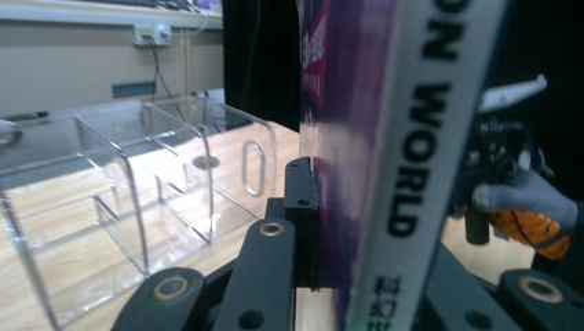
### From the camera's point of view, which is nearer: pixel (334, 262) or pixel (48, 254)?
pixel (334, 262)

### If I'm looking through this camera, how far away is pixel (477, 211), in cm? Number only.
31.3

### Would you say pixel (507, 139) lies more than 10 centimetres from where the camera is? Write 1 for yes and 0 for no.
1

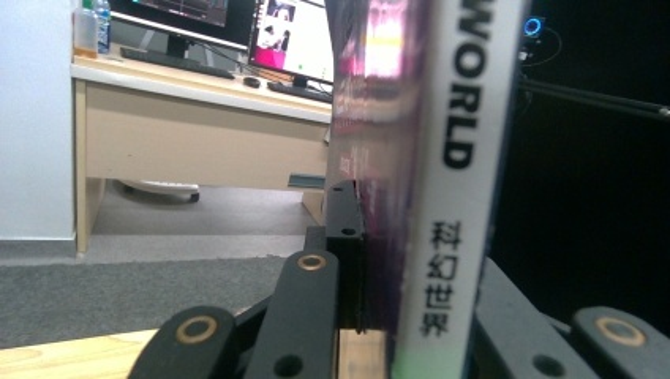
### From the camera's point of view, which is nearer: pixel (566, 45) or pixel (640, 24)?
pixel (640, 24)

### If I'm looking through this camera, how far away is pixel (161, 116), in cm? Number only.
125.7

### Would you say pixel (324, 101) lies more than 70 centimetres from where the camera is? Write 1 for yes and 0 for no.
1

